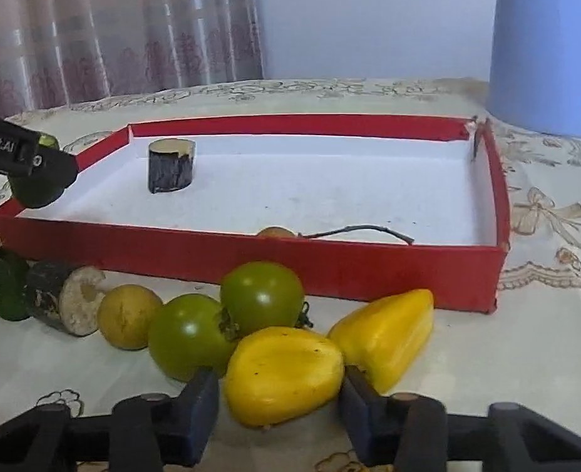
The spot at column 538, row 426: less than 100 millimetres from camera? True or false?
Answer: True.
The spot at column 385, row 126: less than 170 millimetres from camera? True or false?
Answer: False.
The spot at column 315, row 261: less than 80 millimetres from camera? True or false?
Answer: False.
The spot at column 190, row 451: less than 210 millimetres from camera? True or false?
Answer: True.
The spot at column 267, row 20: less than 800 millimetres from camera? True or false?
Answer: False.
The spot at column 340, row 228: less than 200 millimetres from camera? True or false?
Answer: False.
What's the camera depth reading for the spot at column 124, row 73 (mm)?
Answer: Maybe 1111 millimetres.
